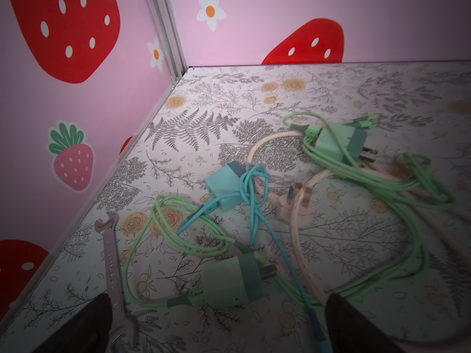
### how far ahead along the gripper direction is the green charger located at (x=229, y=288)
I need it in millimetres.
53 mm along the approach axis.

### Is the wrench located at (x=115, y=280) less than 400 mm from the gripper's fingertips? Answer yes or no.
Yes.

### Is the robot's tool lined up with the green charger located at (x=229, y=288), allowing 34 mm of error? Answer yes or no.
No.

